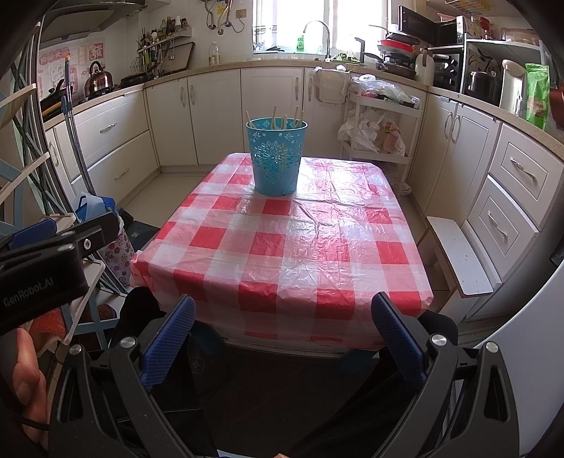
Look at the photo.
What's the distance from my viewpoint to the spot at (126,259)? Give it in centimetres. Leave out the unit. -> 70.9
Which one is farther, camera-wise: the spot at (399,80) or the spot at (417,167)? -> spot at (417,167)
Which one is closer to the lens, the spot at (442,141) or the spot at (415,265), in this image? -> spot at (415,265)
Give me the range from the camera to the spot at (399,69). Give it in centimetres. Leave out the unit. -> 83.2
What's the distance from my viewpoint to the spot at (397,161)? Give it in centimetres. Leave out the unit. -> 100.1
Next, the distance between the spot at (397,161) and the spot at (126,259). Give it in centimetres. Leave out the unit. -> 137.9
